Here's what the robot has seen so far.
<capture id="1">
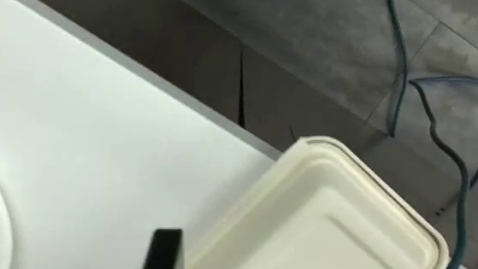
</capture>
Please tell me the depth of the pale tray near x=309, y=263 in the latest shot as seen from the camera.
456 millimetres
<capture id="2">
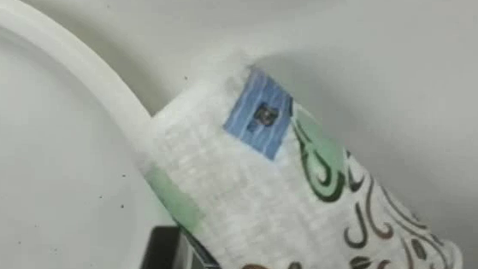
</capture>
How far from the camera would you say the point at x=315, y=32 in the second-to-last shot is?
1329 millimetres
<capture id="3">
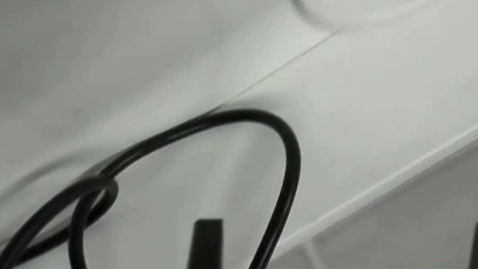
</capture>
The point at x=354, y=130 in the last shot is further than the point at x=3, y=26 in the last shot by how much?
121 millimetres
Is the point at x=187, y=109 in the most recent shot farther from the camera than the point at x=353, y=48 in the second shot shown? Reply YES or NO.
YES
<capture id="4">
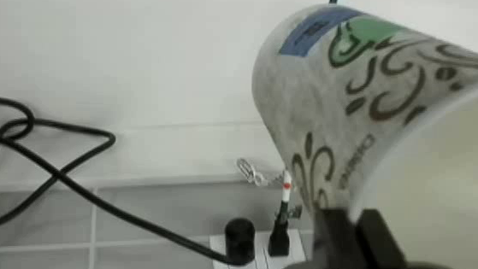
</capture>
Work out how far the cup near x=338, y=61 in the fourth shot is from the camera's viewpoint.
199 millimetres
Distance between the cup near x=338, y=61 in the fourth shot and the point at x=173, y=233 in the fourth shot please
588 millimetres
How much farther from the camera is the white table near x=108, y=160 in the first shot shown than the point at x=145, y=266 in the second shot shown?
372 millimetres
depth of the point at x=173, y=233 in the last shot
758 millimetres
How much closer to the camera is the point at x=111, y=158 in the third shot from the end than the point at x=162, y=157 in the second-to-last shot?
116 millimetres
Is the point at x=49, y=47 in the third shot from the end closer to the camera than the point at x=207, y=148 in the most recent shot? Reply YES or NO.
YES
